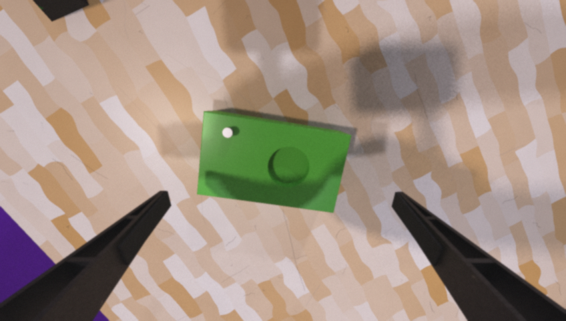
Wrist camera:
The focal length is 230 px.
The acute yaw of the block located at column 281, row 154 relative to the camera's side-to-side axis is 9°.
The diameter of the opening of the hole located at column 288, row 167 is 2.5 centimeters.
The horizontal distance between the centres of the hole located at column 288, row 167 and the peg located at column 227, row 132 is 4.0 centimeters.
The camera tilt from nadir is 14°.
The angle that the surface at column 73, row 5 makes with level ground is 90°.
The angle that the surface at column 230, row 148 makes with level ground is 0°.
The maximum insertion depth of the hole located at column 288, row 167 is 0.7 centimeters.
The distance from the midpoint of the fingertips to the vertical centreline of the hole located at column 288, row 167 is 0.9 centimeters.
